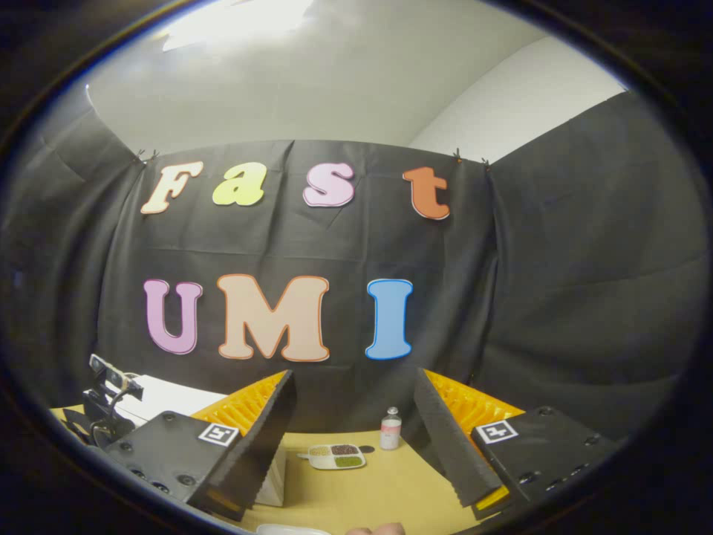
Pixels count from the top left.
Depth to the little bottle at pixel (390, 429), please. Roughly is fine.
57 centimetres, roughly.
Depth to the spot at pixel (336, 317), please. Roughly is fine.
78 centimetres, roughly.
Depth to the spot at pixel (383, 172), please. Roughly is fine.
95 centimetres, roughly.
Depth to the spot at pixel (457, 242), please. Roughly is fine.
85 centimetres, roughly.
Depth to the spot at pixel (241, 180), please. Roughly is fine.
87 centimetres, roughly.
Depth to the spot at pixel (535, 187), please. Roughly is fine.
60 centimetres, roughly.
